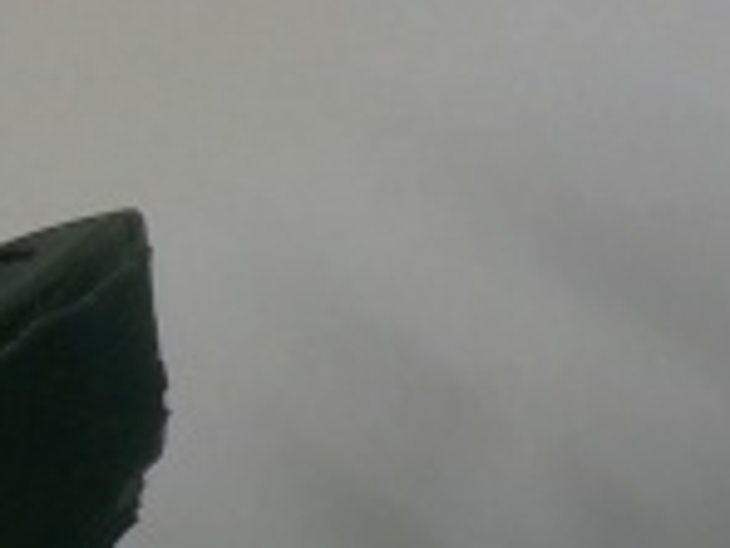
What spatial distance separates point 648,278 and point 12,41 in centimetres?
12.6

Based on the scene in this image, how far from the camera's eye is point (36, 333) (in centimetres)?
7.7

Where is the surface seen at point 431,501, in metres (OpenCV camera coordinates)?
(0.009, 0.030, 0.146)

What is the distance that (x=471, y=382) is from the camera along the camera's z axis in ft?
0.50

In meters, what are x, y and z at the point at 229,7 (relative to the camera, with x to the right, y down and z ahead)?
(-0.024, -0.049, 0.202)

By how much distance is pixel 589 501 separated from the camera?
14.0 cm

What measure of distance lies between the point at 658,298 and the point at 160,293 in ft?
0.25

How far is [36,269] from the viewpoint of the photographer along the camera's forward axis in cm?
8.3

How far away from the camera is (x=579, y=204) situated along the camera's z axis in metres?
0.16

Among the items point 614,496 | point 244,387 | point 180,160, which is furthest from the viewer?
point 180,160

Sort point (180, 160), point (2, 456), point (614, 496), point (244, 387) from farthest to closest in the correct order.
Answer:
point (180, 160) > point (244, 387) > point (614, 496) > point (2, 456)

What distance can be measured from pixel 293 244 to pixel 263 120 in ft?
0.09

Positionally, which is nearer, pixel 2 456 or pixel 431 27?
pixel 2 456

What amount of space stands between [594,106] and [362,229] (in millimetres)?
43

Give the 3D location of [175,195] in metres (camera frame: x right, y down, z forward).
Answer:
(-0.030, -0.013, 0.182)

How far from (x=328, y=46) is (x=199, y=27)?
2.5cm

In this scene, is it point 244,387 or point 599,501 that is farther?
point 244,387

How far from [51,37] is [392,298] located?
0.09 m

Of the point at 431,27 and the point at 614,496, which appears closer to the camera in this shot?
the point at 614,496

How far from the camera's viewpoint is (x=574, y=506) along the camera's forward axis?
0.461ft

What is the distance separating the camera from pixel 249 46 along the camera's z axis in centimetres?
19.5

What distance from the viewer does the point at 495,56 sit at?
181mm

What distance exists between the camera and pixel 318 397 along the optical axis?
15.8 cm
